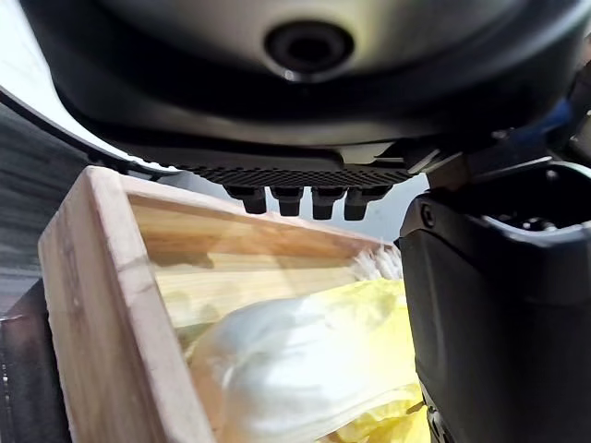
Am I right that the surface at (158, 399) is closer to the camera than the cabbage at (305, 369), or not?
yes

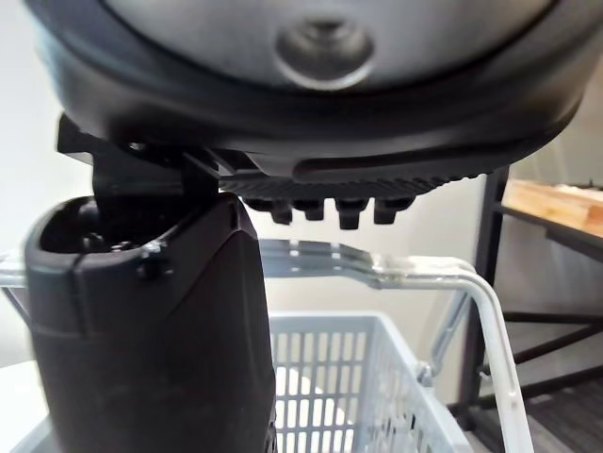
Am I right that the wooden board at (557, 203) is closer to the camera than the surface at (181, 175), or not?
no

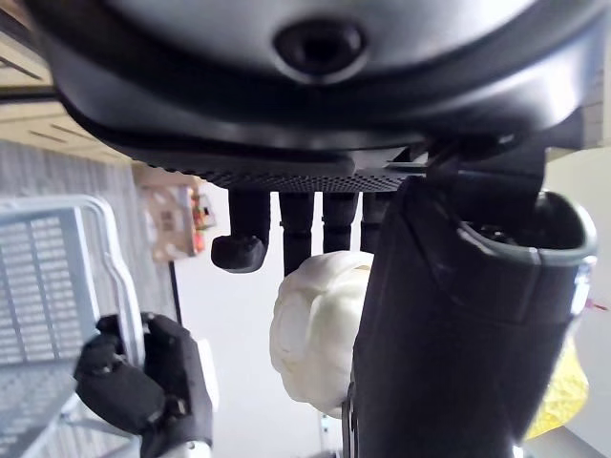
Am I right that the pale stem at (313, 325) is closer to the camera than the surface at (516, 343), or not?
no

